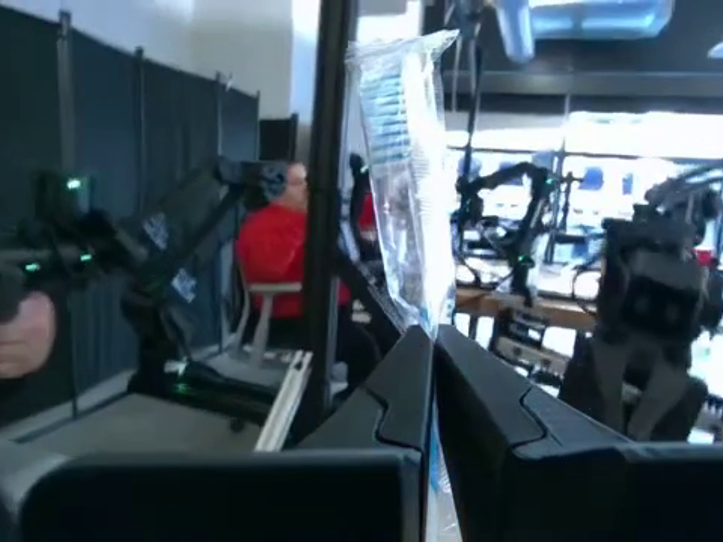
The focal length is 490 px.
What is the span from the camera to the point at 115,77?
8.458 feet

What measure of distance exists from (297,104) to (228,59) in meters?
0.645

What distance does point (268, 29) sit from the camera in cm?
361.9

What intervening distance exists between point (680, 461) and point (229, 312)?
2441mm

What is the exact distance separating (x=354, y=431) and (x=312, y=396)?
21.59 inches

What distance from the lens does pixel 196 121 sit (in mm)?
3144

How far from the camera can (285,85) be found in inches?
143.34

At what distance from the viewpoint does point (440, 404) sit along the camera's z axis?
0.094m

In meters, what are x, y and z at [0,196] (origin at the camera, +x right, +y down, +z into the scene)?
(-1.484, -0.309, 2.100)

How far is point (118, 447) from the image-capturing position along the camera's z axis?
217.3 cm

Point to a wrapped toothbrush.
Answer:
[404,167]

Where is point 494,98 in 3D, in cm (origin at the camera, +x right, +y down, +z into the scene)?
(109.4, -140.9, 390.3)

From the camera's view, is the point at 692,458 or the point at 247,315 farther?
the point at 247,315

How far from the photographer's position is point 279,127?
3696 millimetres

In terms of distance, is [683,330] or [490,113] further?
[490,113]

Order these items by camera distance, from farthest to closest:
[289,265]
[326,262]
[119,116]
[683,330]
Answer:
[119,116]
[289,265]
[326,262]
[683,330]

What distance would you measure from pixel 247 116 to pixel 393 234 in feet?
12.317

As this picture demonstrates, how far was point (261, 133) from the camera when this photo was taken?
3.722 metres
